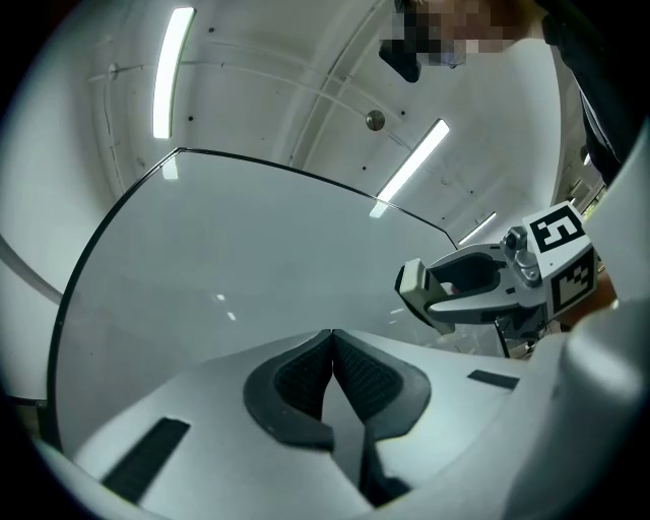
larger camera distance the spot at pixel (223, 243) or the spot at pixel (387, 303): the spot at pixel (387, 303)
farther from camera (the spot at pixel (262, 300) vs the spot at pixel (356, 266)): the spot at pixel (356, 266)
depth reading for the spot at pixel (206, 263): 16.6 cm
sensor-to-spot at pixel (433, 169) distance: 220.7 cm
the spot at pixel (404, 129) camera range: 167.4 cm
distance from the spot at pixel (433, 169) to the spot at pixel (404, 129): 99.0 cm
